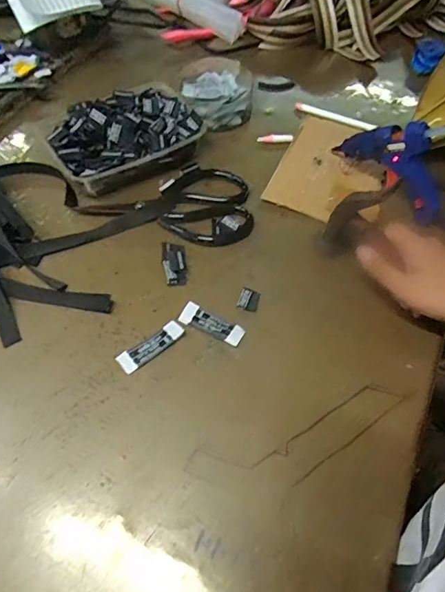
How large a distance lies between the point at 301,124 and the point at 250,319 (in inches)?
11.73

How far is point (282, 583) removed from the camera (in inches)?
12.50

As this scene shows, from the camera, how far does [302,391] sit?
398 mm

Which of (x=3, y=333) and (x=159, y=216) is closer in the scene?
(x=3, y=333)

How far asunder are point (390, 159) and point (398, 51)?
12.05 inches

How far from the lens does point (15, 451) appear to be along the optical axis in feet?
1.183

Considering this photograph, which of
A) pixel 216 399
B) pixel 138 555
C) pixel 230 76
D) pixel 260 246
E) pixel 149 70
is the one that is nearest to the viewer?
pixel 138 555

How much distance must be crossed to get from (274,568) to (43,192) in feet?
1.411

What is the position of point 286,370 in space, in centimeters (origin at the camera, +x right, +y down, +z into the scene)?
(5.8, 6.8, 40.9)

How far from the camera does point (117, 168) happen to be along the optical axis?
496mm

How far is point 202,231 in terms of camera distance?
488mm

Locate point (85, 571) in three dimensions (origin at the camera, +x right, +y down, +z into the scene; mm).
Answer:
(-95, 192, 314)

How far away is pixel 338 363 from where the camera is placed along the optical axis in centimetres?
41.6

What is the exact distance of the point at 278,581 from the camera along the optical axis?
318 mm

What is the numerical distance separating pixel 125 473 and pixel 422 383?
0.263 m

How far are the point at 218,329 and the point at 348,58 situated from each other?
521 mm

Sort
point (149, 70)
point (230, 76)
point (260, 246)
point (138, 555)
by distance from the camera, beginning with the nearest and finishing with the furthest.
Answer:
point (138, 555), point (260, 246), point (230, 76), point (149, 70)

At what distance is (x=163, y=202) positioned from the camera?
1.646 feet

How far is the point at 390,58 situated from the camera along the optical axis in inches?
26.39

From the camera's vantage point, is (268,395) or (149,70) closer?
(268,395)

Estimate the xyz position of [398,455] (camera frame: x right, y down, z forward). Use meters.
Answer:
(0.144, 0.130, 0.363)

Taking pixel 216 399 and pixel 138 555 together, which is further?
pixel 216 399

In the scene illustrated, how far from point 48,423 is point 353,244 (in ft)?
1.050
